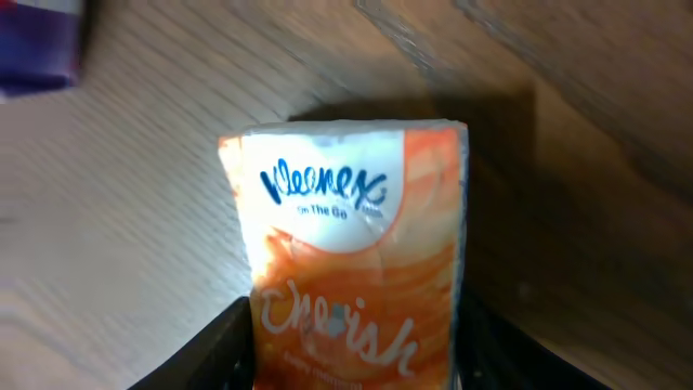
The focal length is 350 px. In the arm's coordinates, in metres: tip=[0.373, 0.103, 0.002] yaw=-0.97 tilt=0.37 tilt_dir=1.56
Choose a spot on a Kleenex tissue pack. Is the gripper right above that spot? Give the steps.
Kleenex tissue pack: at (352, 270)
Spot straight below the gripper: (342, 322)
Error right in the picture ≈ 0.008 m
Error up in the picture ≈ 0.025 m
Picture right, in the arm's axes = (cos(yaw), sin(yaw)) = (cos(-0.97), sin(-0.97)) = (0.565, -0.825)
Picture up, in the arm's axes = (-sin(yaw), cos(yaw)) = (0.825, 0.565)
Move = error right · picture right + error up · picture up = 0.008 · (0.565, -0.825) + 0.025 · (0.825, 0.565) = (0.025, 0.008) m
New position = tip + move = (0.373, 0.103) + (0.025, 0.008) = (0.398, 0.111) m
Distance to move = √(0.025² + 0.008²) = 0.026 m
Lined up (within 0.02 m)? 0.026 ≥ 0.02, so no
